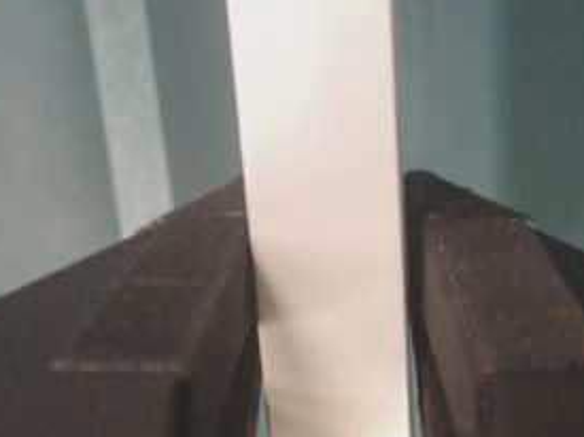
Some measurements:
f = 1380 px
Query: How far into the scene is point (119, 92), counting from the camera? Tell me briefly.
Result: Approximately 28.5 cm.
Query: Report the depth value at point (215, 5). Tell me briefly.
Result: Point (215, 5) sits about 27.4 cm away.
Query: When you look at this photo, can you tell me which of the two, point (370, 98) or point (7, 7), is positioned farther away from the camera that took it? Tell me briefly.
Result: Point (7, 7) is the farther one.
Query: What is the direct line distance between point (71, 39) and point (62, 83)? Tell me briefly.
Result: 1.0 cm or so.
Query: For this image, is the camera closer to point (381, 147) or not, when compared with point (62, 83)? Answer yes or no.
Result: Yes
